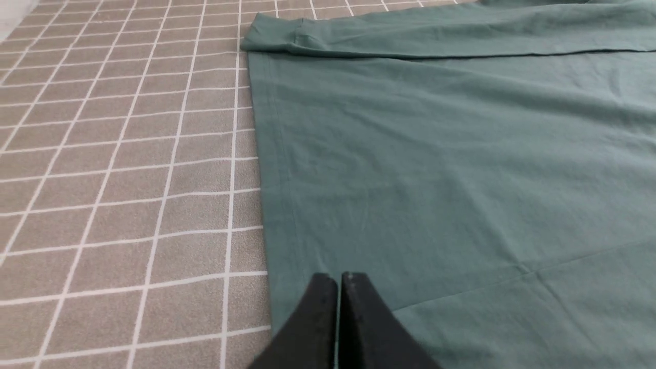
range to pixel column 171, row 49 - 53 centimetres
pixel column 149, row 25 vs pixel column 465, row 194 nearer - Pixel column 465, row 194
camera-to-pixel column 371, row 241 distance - 30 centimetres
